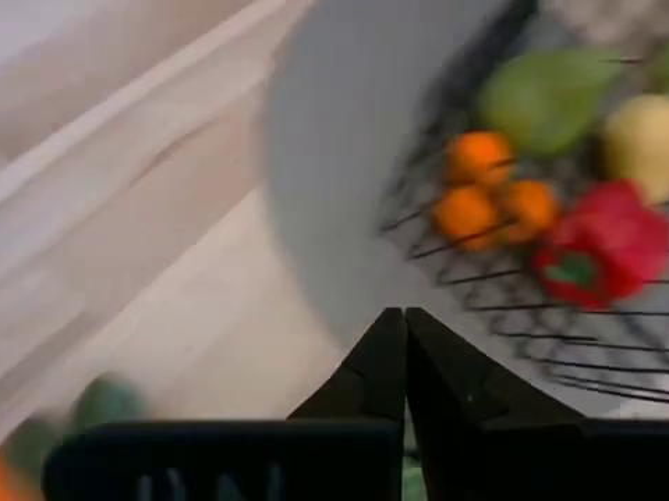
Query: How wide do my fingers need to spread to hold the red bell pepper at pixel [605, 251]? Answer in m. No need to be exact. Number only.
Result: 0.09
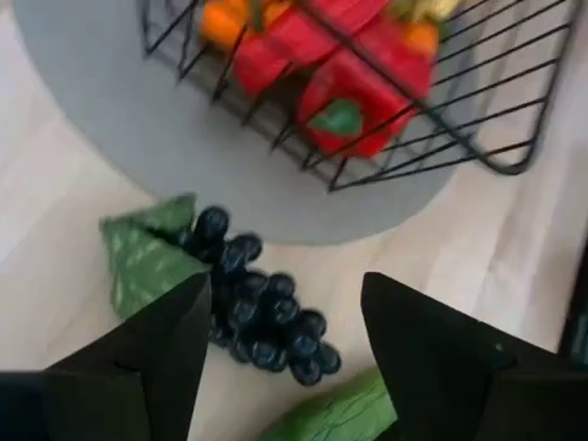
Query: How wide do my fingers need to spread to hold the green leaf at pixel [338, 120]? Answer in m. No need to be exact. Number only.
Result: 0.03
